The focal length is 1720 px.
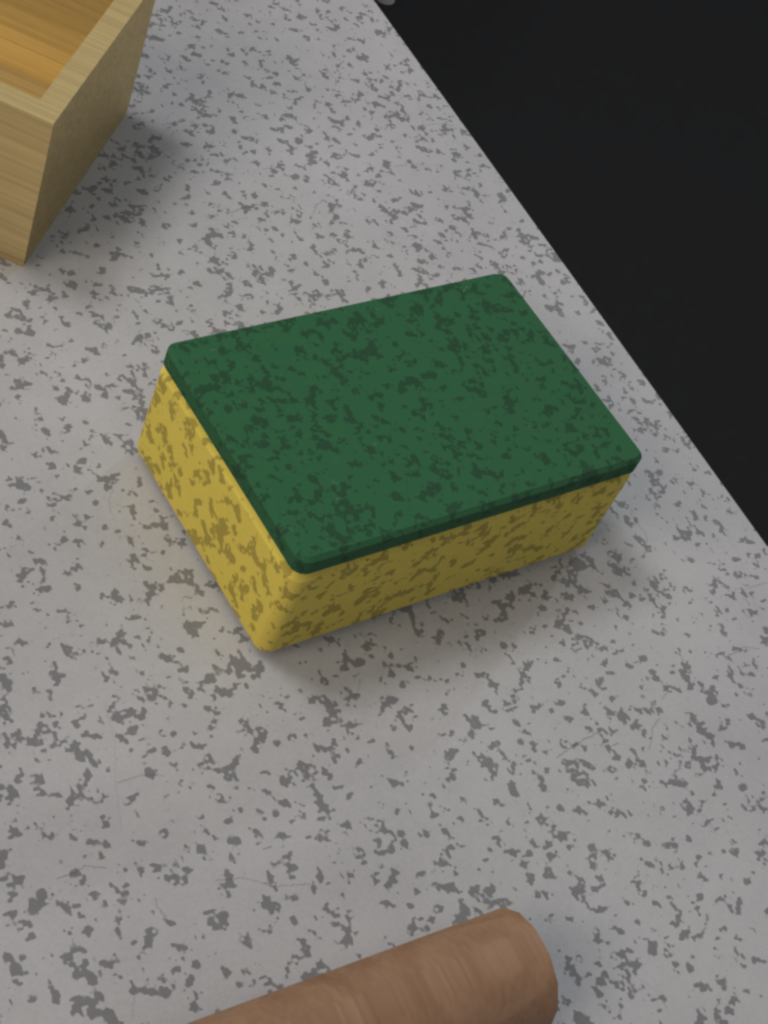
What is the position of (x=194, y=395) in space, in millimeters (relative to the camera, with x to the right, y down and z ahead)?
(-42, -26, 381)

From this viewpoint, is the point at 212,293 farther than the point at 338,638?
Yes

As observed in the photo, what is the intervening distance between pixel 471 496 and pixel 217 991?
0.121 m

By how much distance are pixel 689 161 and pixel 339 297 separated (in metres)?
1.739

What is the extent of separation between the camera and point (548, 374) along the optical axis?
42.0cm

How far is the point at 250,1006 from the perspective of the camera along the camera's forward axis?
313 mm

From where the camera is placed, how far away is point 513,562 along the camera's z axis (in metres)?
0.421

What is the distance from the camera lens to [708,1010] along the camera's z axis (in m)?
0.366

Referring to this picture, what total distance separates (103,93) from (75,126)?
0.021 metres

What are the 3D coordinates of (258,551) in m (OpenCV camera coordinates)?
(-0.027, 0.009, 0.374)

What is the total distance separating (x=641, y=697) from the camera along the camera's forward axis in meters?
0.415

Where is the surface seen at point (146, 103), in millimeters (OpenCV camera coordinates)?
(-68, -117, 495)

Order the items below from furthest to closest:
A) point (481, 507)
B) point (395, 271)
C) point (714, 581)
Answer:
1. point (395, 271)
2. point (714, 581)
3. point (481, 507)

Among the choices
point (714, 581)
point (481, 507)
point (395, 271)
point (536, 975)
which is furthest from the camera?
point (395, 271)

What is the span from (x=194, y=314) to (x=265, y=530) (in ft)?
0.320

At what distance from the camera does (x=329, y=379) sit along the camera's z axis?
15.57 inches

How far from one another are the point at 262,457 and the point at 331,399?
0.027 metres

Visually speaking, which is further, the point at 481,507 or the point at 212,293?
the point at 212,293

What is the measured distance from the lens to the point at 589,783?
394 millimetres

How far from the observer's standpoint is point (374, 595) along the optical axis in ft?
1.286

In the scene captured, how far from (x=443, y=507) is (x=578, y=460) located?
0.041 meters

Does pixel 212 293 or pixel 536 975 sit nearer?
pixel 536 975

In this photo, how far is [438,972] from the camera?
0.323m
